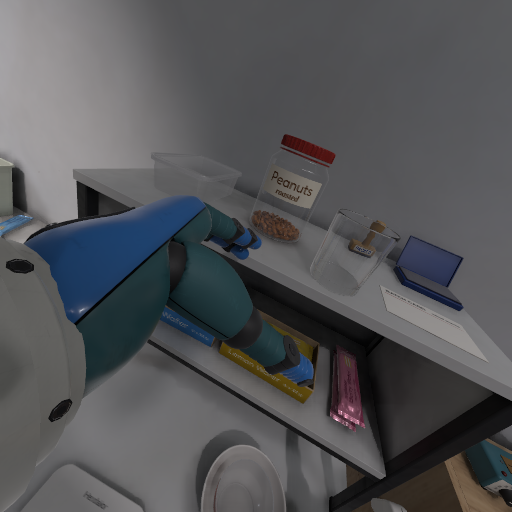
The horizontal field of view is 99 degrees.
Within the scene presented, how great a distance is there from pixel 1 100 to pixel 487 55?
4.285ft

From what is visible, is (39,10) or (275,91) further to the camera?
(39,10)

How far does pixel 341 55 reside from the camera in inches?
16.33

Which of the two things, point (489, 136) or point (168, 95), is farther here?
point (168, 95)

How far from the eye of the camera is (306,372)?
0.13 metres

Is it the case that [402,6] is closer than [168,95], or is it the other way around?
[402,6]

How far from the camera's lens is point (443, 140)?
1.350ft

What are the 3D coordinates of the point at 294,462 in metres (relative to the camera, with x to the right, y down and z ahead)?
(0.088, 0.470, 0.494)

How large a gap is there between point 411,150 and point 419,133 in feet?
0.10

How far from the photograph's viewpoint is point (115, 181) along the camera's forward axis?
0.34 meters

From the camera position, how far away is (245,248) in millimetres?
198

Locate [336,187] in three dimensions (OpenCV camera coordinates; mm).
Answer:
(185, -157, 499)

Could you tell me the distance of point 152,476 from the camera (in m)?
0.40

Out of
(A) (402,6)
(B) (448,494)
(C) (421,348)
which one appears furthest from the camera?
(B) (448,494)

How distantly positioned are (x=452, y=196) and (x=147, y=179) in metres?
0.60

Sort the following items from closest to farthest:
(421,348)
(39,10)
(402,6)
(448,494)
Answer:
(421,348)
(402,6)
(448,494)
(39,10)

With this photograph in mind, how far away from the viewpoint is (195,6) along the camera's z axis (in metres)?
0.46

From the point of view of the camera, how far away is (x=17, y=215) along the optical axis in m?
0.87

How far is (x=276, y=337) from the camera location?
0.374 ft

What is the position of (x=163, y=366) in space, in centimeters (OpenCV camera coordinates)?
(-24.4, 29.2, 57.4)

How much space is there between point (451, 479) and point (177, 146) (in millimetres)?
1003

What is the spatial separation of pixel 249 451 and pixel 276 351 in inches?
18.67

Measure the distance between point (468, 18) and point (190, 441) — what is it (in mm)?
922
